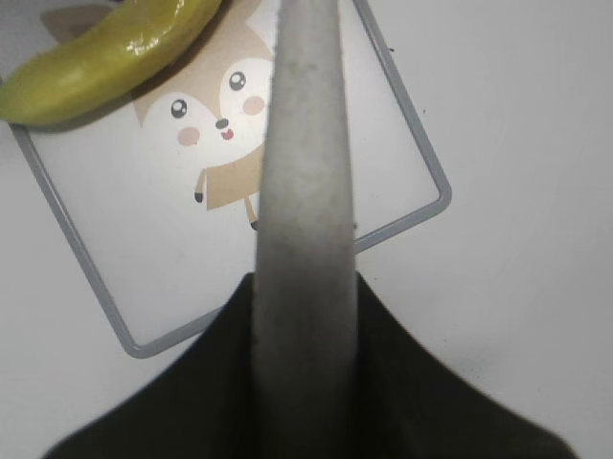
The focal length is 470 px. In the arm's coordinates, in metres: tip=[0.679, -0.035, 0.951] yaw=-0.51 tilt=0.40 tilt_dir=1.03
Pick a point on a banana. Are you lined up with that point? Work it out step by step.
Banana: pixel (106, 54)
Where the gripper would land: (303, 310)
Offset right in the picture ≈ -0.100 m
Offset up in the picture ≈ 0.105 m
Picture right, in the arm's axes = (cos(yaw), sin(yaw)) = (cos(-0.51), sin(-0.51)) = (0.873, -0.488)
Picture up, in the arm's axes = (-sin(yaw), cos(yaw)) = (0.488, 0.873)
Move = offset right × picture right + offset up × picture up = -0.100 × (0.873, -0.488) + 0.105 × (0.488, 0.873) = (-0.036, 0.140) m
Target = tip + move = (0.679, -0.035) + (-0.036, 0.140) = (0.643, 0.105) m
Distance to move = √((-0.036)² + 0.140²) = 0.145 m
Lined up (within 0.02 m)? 0.145 ≥ 0.02, so no
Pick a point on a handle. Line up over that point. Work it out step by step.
Handle: pixel (304, 143)
Where the gripper would land: (303, 310)
Offset right in the picture ≈ -0.002 m
Offset up in the picture ≈ 0.038 m
Picture right, in the arm's axes = (cos(yaw), sin(yaw)) = (cos(-0.51), sin(-0.51)) = (0.873, -0.488)
Picture up, in the arm's axes = (-sin(yaw), cos(yaw)) = (0.488, 0.873)
Move = offset right × picture right + offset up × picture up = -0.002 × (0.873, -0.488) + 0.038 × (0.488, 0.873) = (0.017, 0.034) m
Target = tip + move = (0.679, -0.035) + (0.017, 0.034) = (0.696, -0.001) m
Distance to move = √(0.017² + 0.034²) = 0.038 m
Lined up already (within 0.02 m)? 0.038 ≥ 0.02, so no
